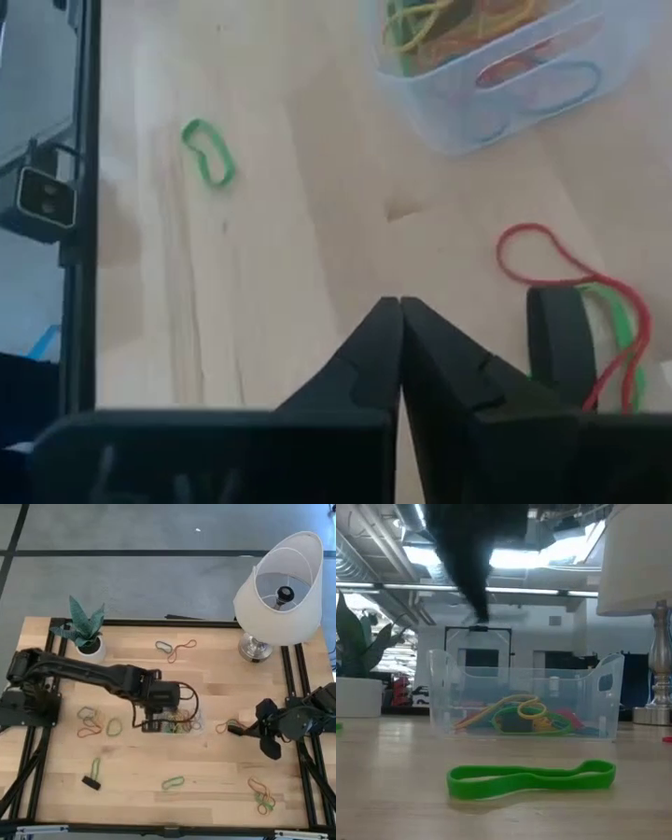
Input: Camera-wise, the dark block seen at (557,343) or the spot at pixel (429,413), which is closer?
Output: the spot at pixel (429,413)
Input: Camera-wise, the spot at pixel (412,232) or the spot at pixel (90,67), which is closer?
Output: the spot at pixel (412,232)
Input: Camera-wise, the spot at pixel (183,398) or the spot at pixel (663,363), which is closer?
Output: the spot at pixel (663,363)
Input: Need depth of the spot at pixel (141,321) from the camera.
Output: 32.2 centimetres
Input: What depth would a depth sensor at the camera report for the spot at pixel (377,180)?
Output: 28.0 centimetres
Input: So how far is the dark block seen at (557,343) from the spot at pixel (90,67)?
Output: 49.1 centimetres
